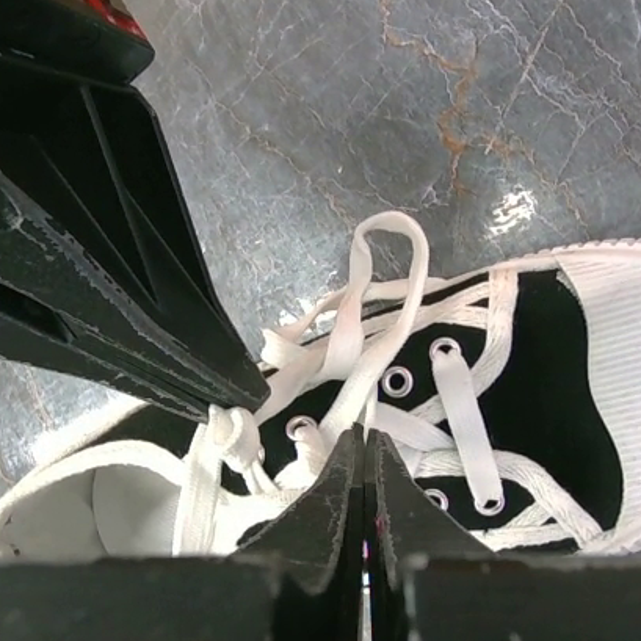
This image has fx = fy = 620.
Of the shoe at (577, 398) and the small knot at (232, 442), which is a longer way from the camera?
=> The shoe.
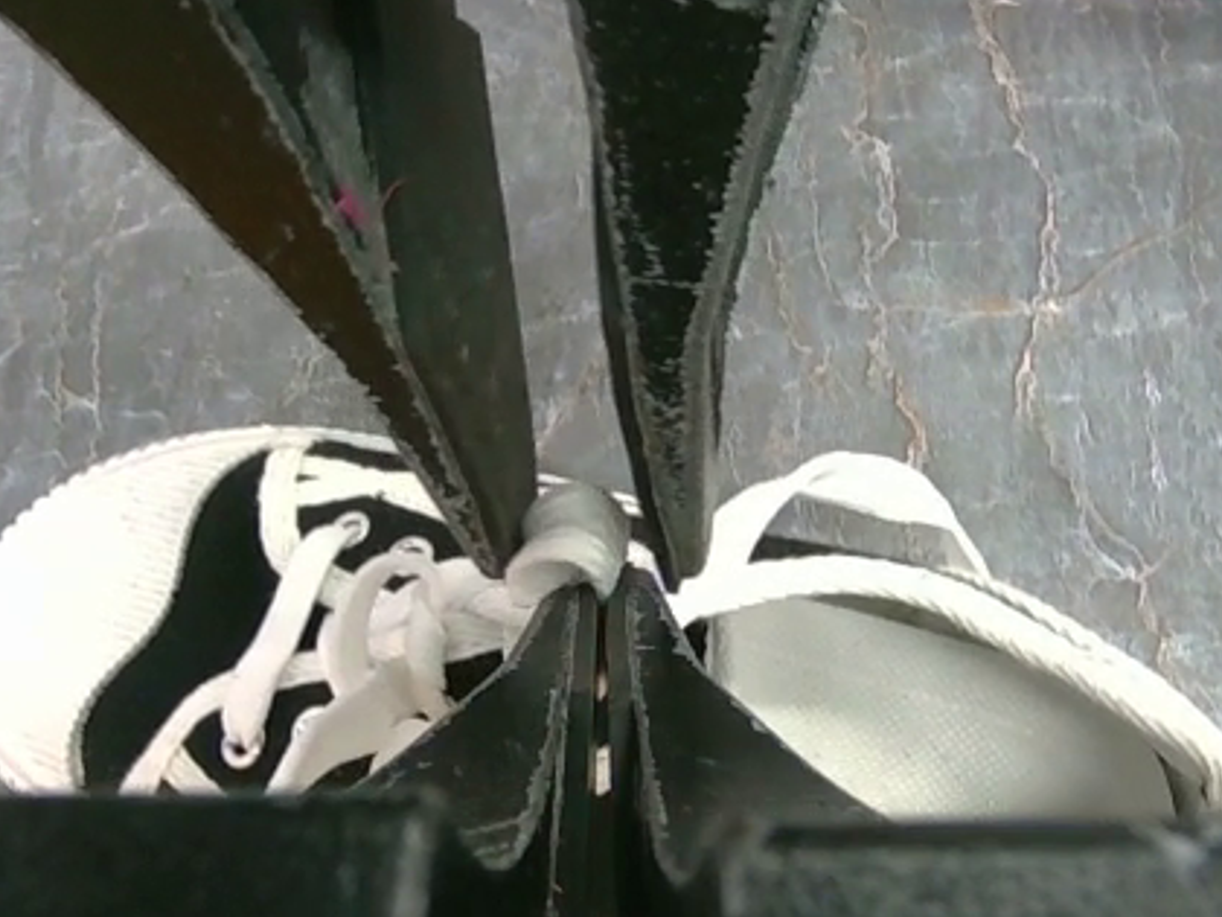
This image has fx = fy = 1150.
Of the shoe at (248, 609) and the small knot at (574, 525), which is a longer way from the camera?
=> The shoe.
